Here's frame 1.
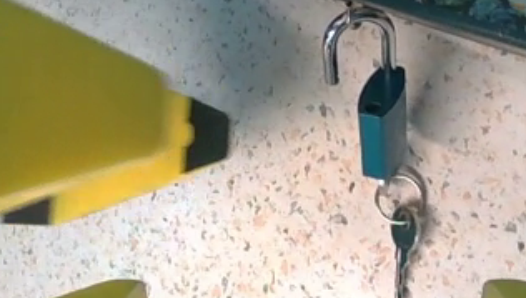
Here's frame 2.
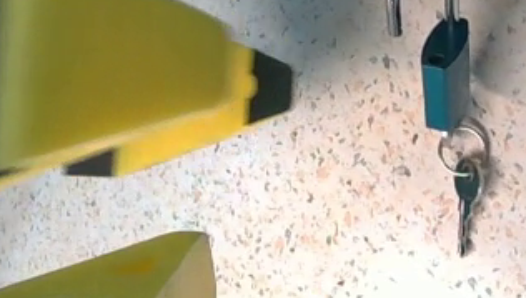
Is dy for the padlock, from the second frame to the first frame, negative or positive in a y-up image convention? negative
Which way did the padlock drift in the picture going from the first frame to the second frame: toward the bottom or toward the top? toward the top
